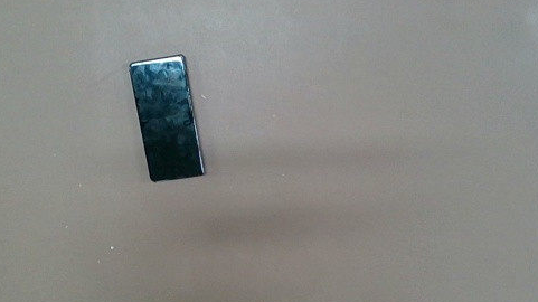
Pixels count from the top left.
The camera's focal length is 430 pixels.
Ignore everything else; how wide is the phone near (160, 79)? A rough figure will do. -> About 7 cm
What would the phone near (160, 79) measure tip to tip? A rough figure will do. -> About 16 cm
